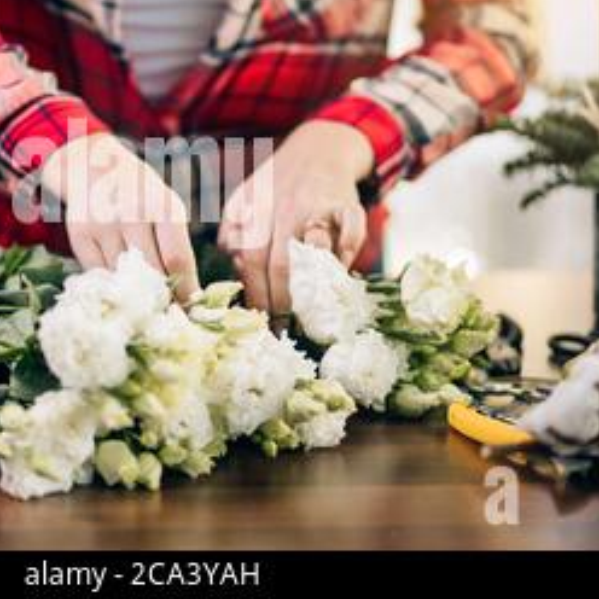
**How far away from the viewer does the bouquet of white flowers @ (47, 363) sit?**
Estimated at 1.6 m.

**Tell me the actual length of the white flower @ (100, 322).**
Roughly 0.1 m.

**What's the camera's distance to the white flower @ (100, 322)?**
Its depth is about 1.5 m.

